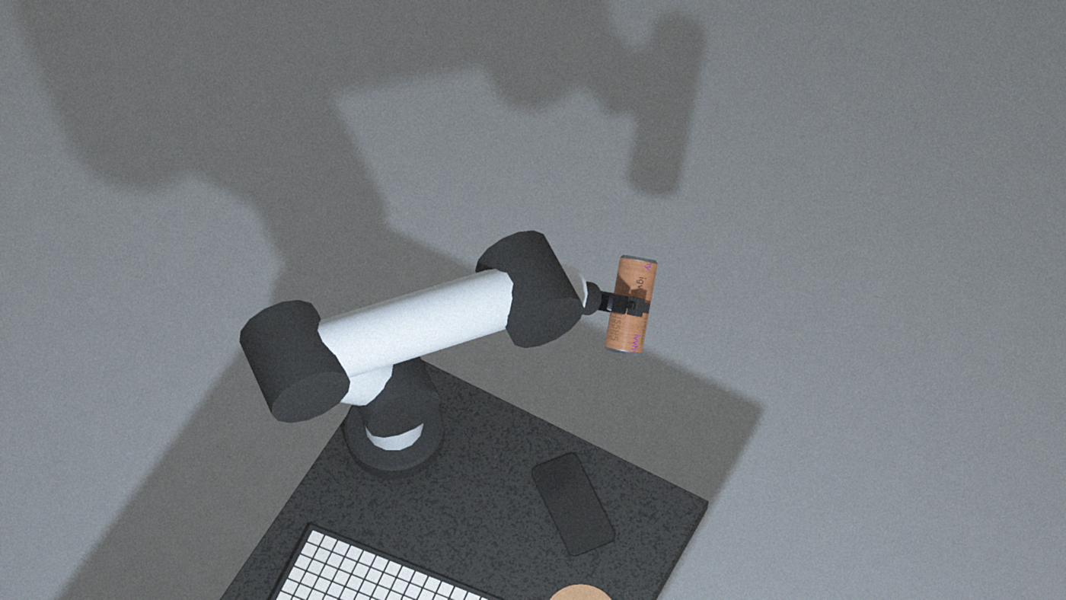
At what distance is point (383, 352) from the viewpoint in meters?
2.39

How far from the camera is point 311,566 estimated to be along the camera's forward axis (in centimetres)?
254.6

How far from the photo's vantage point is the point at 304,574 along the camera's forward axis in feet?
8.34

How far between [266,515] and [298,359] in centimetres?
101.9

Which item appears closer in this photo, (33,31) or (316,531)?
(316,531)

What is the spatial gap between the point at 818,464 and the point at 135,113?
1478 mm

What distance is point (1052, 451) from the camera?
3.35m

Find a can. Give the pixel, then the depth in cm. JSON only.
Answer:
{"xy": [634, 285], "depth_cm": 263.0}

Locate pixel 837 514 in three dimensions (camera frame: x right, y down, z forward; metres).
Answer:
(0.519, 0.366, 3.286)

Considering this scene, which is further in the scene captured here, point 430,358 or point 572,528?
point 430,358

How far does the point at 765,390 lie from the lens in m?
3.41

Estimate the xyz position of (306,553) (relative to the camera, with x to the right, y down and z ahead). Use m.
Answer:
(-0.301, 0.336, 2.556)

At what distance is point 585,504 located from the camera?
102.38 inches

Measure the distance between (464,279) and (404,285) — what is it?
3.558 ft

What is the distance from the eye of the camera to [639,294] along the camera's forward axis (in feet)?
8.63

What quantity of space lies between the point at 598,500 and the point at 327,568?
375mm

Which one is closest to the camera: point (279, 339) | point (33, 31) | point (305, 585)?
point (279, 339)

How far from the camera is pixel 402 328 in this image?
2.40 metres
